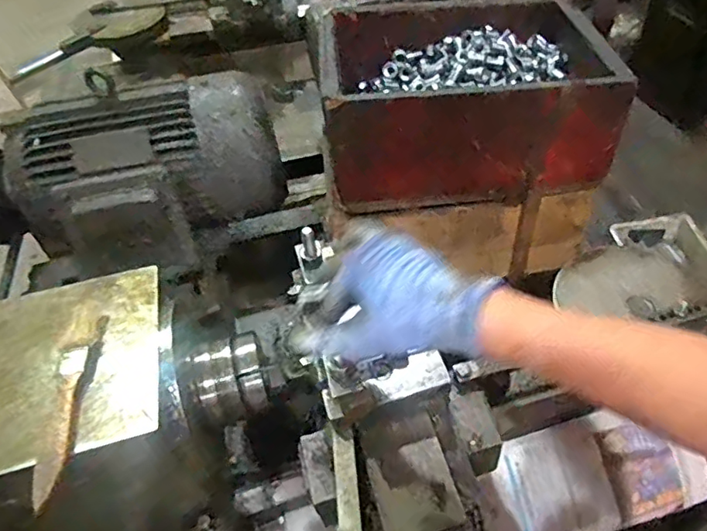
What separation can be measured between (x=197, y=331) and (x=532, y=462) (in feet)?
1.393

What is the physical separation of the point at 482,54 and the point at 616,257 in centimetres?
31.1

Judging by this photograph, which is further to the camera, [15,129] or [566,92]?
[15,129]

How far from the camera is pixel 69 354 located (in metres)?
0.411

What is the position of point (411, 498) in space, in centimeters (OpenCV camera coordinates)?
(5.0, 19.5, 45.8)

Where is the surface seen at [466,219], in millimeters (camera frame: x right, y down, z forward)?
(150, -60, 701)

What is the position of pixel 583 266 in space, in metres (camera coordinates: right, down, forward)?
(0.276, 0.000, 0.628)

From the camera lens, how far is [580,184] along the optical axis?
0.680m

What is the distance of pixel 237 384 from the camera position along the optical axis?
1.489 feet

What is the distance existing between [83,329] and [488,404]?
1.185 ft

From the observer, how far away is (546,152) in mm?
643

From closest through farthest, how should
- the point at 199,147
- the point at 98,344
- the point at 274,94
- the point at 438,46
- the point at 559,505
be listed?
the point at 98,344 → the point at 559,505 → the point at 199,147 → the point at 438,46 → the point at 274,94

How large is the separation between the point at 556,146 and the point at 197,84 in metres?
0.449

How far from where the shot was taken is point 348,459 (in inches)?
18.49

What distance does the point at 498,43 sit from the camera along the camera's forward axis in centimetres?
69.6

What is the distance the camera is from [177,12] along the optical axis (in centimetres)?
128.0

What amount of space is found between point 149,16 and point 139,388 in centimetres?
107.1

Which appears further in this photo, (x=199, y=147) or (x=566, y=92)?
(x=199, y=147)

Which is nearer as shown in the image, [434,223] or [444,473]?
[444,473]

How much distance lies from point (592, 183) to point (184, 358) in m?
0.536

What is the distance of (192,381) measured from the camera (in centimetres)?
44.6

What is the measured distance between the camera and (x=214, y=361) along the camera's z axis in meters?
0.453

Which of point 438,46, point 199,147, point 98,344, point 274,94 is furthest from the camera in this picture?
point 274,94
